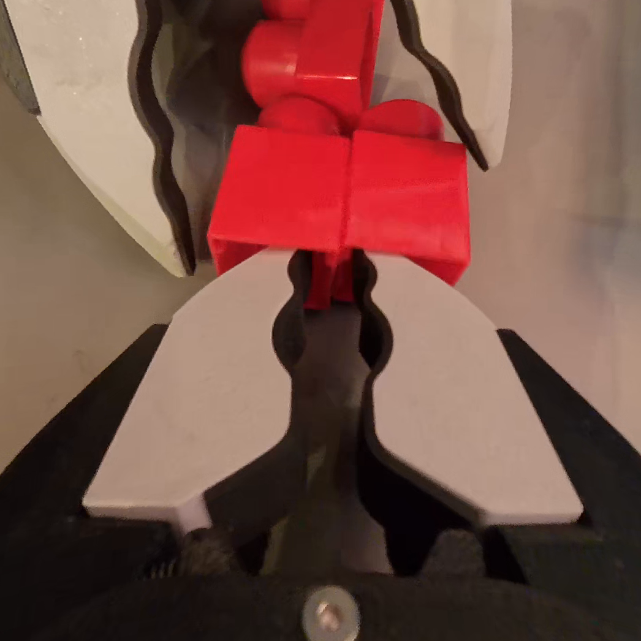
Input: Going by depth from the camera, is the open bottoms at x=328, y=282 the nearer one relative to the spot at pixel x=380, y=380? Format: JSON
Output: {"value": false}
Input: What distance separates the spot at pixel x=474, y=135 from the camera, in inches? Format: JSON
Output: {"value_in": 4.8}
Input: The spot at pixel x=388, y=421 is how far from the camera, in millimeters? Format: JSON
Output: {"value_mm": 78}
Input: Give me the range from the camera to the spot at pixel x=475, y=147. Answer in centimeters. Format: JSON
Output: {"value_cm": 12.6}
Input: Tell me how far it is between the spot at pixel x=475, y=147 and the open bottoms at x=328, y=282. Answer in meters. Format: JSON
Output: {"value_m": 0.053}
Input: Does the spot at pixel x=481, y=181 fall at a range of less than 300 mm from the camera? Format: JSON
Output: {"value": true}
